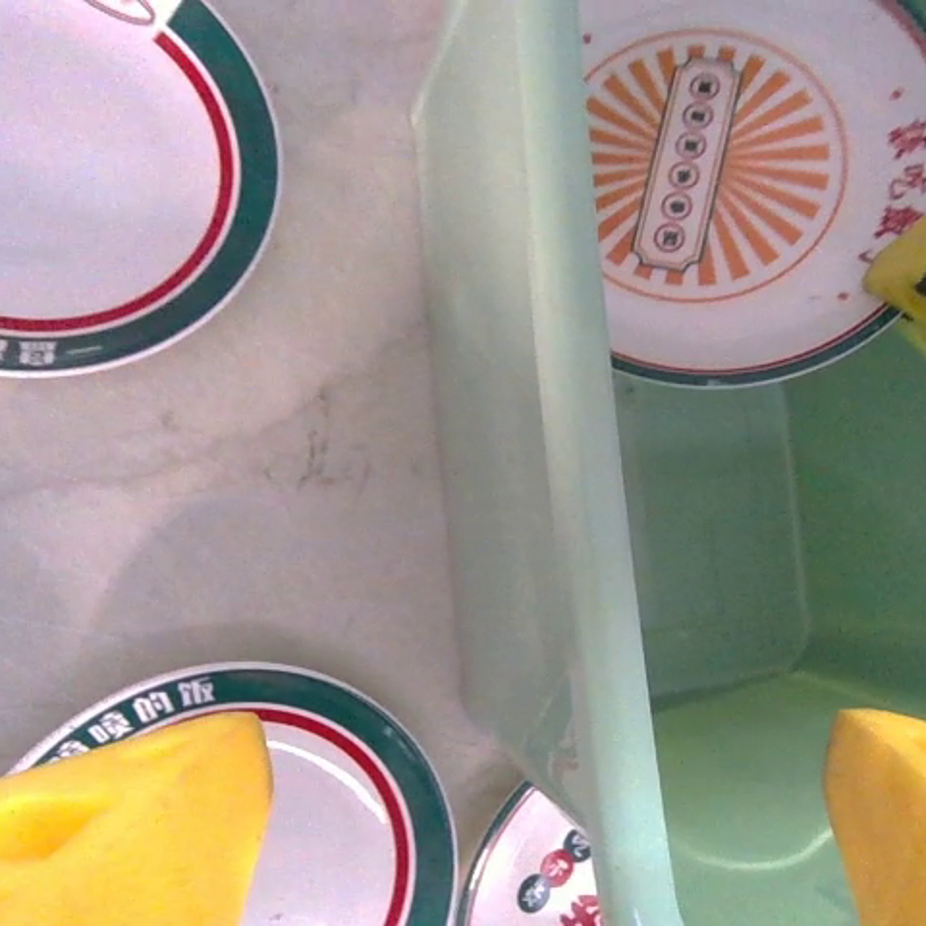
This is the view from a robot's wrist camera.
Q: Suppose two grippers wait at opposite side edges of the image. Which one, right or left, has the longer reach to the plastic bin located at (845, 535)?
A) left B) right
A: A
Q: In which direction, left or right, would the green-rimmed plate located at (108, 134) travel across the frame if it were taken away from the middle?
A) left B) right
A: A
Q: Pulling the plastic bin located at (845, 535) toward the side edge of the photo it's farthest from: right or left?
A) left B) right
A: A
